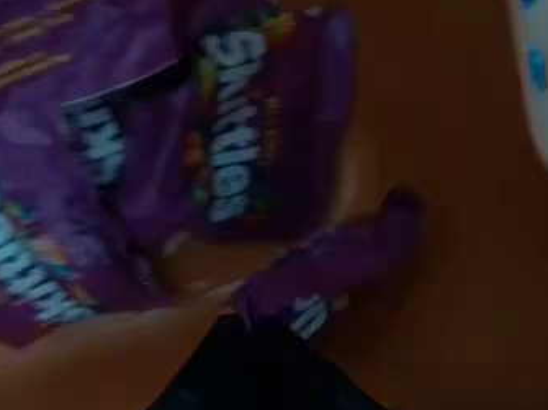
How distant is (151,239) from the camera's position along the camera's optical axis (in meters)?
0.158

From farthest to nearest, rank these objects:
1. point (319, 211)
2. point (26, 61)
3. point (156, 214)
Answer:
point (319, 211) > point (156, 214) > point (26, 61)

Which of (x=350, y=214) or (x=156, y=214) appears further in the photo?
(x=350, y=214)

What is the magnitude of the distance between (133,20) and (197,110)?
27 mm

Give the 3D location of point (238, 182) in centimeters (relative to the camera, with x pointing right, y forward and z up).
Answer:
(-1.1, 15.6, 0.7)

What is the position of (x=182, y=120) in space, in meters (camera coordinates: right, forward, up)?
(-0.024, 0.138, 0.022)

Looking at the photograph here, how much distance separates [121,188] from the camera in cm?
14.7

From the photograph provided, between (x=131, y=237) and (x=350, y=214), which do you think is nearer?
(x=131, y=237)

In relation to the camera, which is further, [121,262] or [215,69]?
[121,262]

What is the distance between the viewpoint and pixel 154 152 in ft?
0.466

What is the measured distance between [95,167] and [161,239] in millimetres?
31

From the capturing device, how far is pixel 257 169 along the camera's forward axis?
15.7cm

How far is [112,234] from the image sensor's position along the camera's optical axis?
0.491ft

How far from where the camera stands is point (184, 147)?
142 mm

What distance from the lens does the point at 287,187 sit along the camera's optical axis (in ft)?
0.542

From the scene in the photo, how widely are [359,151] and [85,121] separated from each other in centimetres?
8.2

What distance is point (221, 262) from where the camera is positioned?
0.589ft

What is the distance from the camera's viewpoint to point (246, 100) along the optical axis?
0.474 feet

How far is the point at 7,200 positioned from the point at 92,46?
0.160 ft

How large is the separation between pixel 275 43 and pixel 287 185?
0.043m

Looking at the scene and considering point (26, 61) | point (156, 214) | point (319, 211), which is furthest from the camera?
point (319, 211)

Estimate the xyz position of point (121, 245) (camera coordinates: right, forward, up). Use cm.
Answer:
(-4.5, 15.4, -1.2)
